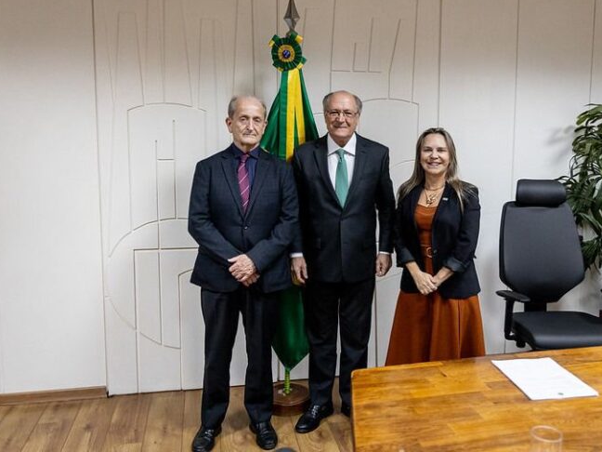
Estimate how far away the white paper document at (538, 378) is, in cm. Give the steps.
Opposite edges: (491, 361), (598, 394)
Real size ≈ 35.4 cm
Size in the image = sqrt((598 - 491)^2 + (394 - 361)^2) = 112 px
Focal length ≈ 550 px
Distance from the camera = focal length * real size / size in the image = 550 * 35.4 / 112 = 173.8 cm
